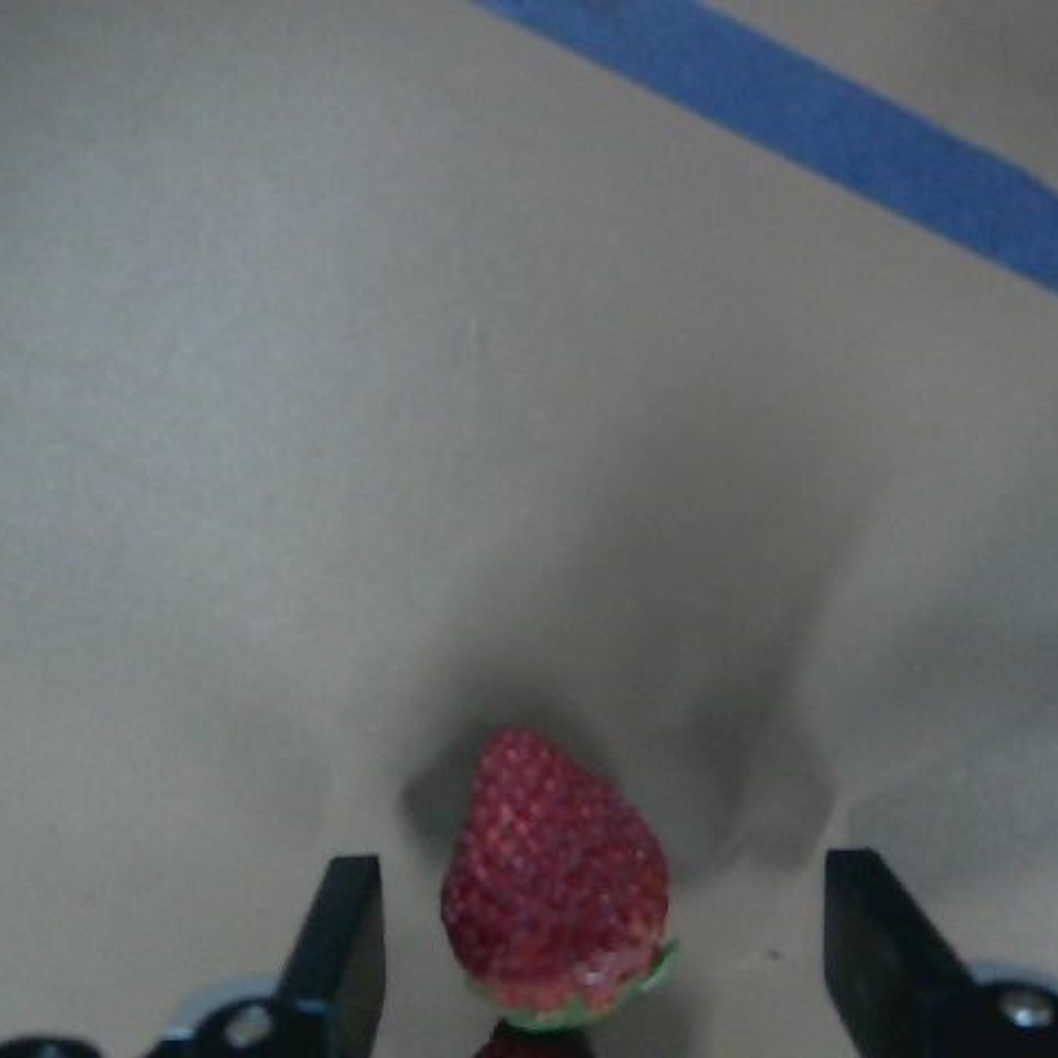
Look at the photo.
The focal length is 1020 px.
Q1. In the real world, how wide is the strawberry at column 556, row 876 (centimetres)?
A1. 2.9 centimetres

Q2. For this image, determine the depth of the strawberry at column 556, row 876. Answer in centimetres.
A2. 12.8 centimetres

